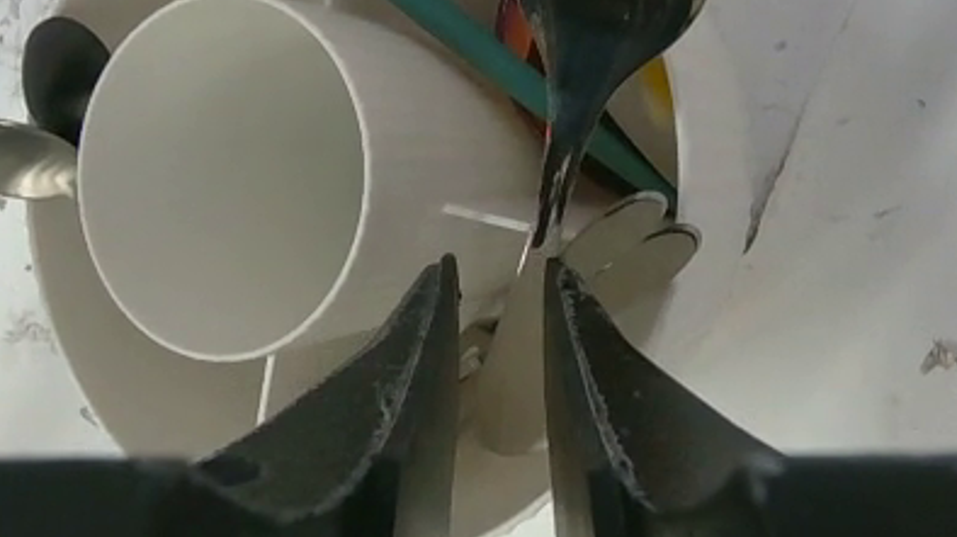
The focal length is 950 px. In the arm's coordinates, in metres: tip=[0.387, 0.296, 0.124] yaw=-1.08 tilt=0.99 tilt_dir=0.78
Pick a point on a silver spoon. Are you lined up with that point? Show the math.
Silver spoon: pixel (1, 156)
Going straight down, the gripper lands at: (669, 261)
Error right in the image ≈ -0.109 m
Error up in the image ≈ 0.024 m
Image right, in the arm's axes = (cos(yaw), sin(yaw)) = (cos(-1.08), sin(-1.08)) = (0.471, -0.882)
Image up, in the arm's axes = (-sin(yaw), cos(yaw)) = (0.882, 0.471)
Move = error right × image right + error up × image up = -0.109 × (0.471, -0.882) + 0.024 × (0.882, 0.471) = (-0.030, 0.107) m
New position = tip + move = (0.387, 0.296) + (-0.030, 0.107) = (0.357, 0.403) m
Length of the move = √((-0.030)² + 0.107²) = 0.111 m
Lined up (within 0.02 m)? 0.111 ≥ 0.02, so no
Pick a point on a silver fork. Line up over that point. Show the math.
Silver fork: pixel (606, 8)
Going straight down, the gripper lands at: (669, 261)
Error right in the image ≈ 0.021 m, after correcting for the viewing angle (in raw pixels, the point is left of the landing spot)
Error up in the image ≈ 0.040 m
Image right, in the arm's axes = (cos(yaw), sin(yaw)) = (cos(-1.08), sin(-1.08)) = (0.471, -0.882)
Image up, in the arm's axes = (-sin(yaw), cos(yaw)) = (0.882, 0.471)
Move = error right × image right + error up × image up = 0.021 × (0.471, -0.882) + 0.040 × (0.882, 0.471) = (0.045, 0.000) m
New position = tip + move = (0.387, 0.296) + (0.045, 0.000) = (0.432, 0.296) m
Length of the move = √(0.045² + 0.000²) = 0.045 m
Lined up before moving (within 0.02 m)? 0.045 ≥ 0.02, so no
